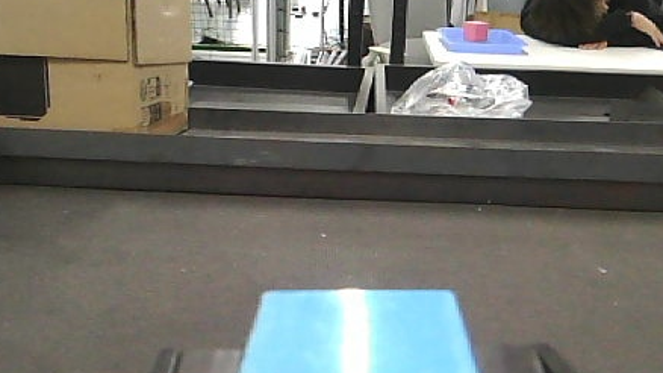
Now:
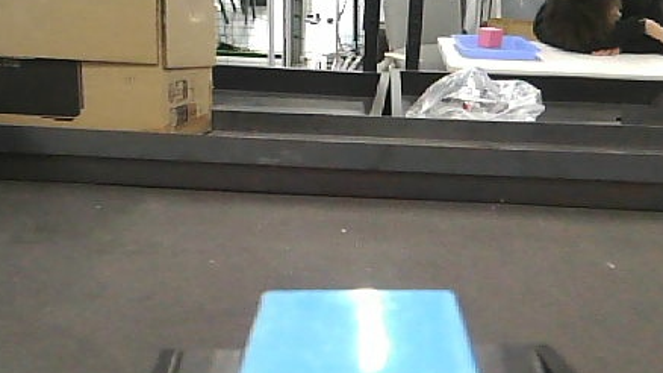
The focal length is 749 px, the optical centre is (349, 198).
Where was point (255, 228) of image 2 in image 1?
[230, 233]
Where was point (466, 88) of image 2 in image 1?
[452, 83]
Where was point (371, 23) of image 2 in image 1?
[355, 17]
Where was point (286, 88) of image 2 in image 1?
[268, 84]
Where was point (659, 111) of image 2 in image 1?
[647, 106]
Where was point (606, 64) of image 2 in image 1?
[593, 58]
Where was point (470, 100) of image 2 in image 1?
[455, 96]
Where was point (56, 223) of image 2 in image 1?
[20, 230]
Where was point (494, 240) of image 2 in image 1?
[480, 244]
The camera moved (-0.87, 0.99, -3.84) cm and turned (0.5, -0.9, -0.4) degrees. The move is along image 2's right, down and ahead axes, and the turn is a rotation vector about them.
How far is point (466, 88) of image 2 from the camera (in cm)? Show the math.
Match in image 1: (452, 83)
Lens distortion: small
Without the rotation = (452, 83) rotated by (-0.5, 0.9, 0.4) degrees = (465, 90)
Disparity in y = 90 - 88 = 2 px, too small to triangulate
Depth by eye: about 164.7 cm
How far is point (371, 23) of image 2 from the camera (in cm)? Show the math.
Match in image 1: (355, 17)
Lens distortion: small
Without the rotation = (355, 17) rotated by (-0.5, 0.9, 0.4) degrees = (368, 24)
Disparity in x = 368 - 371 = -3 px, too small to triangulate
Depth by eye: about 187.4 cm
